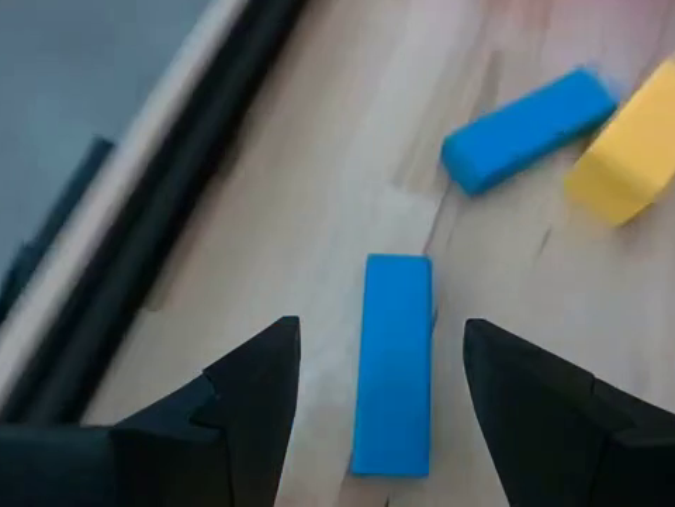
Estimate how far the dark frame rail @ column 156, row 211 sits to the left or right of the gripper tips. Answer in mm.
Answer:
83 millimeters to the left
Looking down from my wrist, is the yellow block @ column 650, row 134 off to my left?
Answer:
no
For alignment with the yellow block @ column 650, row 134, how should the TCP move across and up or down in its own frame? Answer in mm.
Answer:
106 millimeters to the right and 41 millimeters up
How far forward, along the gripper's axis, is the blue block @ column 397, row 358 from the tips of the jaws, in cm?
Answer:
around 4 centimeters
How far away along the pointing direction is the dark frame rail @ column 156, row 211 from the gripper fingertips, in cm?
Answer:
around 8 centimeters
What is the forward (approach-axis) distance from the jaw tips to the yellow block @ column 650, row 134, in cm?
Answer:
around 8 centimeters
